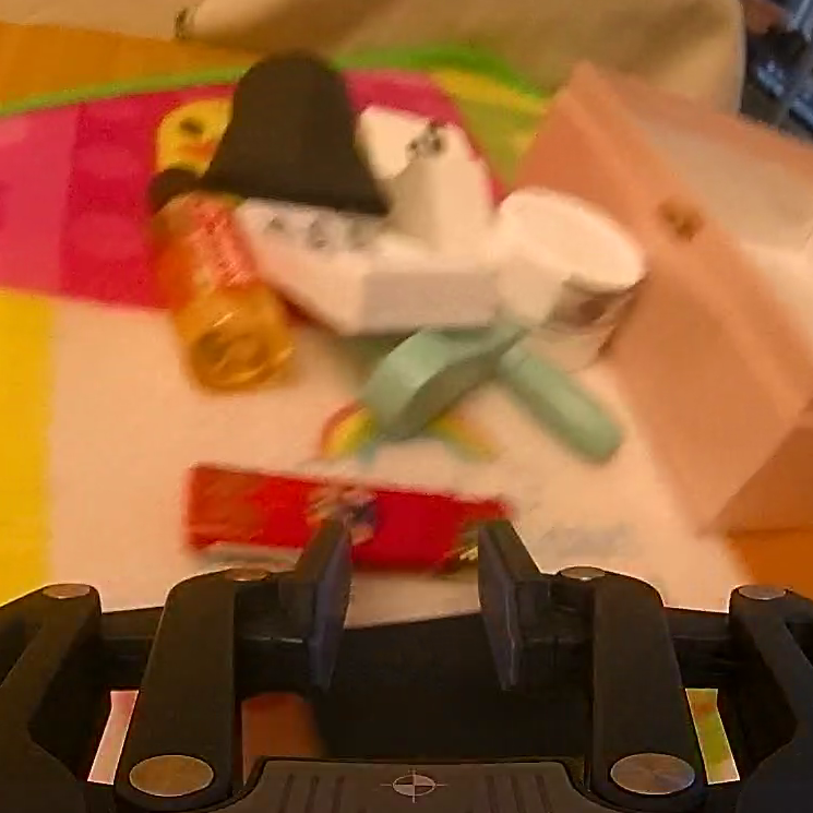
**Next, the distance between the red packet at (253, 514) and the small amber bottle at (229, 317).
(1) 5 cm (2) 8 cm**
1

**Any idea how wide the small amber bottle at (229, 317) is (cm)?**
3 cm.

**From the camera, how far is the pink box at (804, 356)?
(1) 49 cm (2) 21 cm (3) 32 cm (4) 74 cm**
2

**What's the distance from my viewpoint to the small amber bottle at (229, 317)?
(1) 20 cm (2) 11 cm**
1

